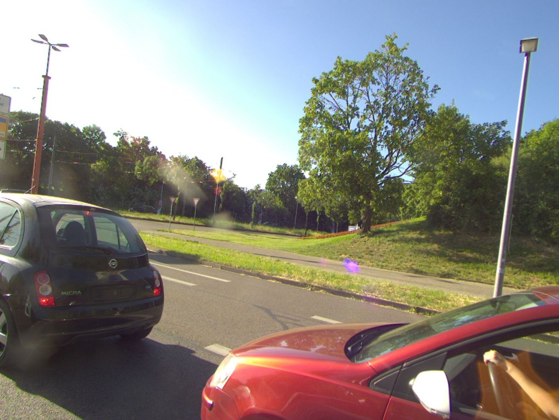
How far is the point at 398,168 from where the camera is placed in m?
26.3

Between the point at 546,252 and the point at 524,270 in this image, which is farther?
the point at 546,252

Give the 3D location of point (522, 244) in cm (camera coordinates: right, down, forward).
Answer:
(1122, 153, 1834)

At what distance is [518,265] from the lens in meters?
16.5

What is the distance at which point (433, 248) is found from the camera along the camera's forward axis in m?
19.5

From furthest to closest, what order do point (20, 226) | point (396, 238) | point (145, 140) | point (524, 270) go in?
1. point (145, 140)
2. point (396, 238)
3. point (524, 270)
4. point (20, 226)

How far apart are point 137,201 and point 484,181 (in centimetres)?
6483

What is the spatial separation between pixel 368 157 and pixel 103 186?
6054 centimetres

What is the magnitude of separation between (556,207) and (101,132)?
241 feet

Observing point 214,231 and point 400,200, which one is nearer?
point 400,200

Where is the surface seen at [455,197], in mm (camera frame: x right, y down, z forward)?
(9487, -601, 21420)

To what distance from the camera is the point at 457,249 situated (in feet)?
62.3

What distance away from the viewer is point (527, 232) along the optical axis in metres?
19.0

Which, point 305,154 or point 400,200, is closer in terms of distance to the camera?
point 400,200

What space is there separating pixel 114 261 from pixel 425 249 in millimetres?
18233

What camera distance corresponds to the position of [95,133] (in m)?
74.2

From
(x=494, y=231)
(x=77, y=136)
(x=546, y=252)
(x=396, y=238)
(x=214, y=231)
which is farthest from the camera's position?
(x=77, y=136)

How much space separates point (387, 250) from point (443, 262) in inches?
132

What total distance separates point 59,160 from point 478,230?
63075 mm

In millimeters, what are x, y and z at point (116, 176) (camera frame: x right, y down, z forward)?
(-31052, -5992, 73675)

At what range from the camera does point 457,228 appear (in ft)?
69.9

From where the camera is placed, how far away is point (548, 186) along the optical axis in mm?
20139

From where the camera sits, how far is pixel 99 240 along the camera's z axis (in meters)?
3.79
